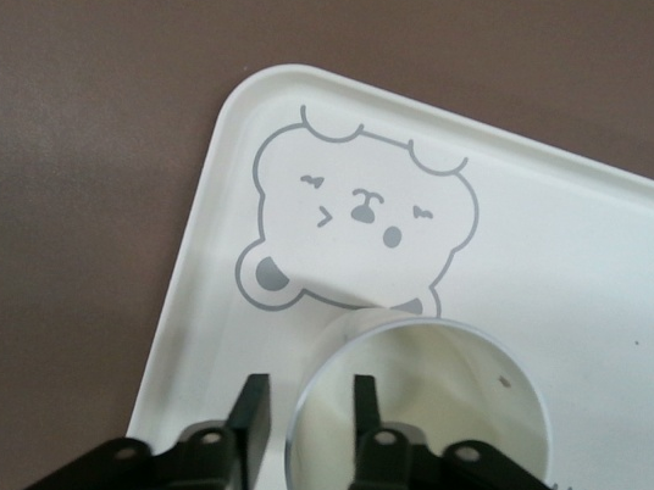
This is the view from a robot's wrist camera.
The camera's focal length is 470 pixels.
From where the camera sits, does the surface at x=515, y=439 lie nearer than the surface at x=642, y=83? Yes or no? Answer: yes
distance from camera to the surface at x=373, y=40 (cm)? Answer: 20.9
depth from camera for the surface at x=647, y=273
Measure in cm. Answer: 22.1
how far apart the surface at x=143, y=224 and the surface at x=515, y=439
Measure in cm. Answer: 16.6
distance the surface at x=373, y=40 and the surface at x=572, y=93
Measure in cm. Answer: 9.7
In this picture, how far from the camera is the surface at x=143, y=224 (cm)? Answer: 20.3
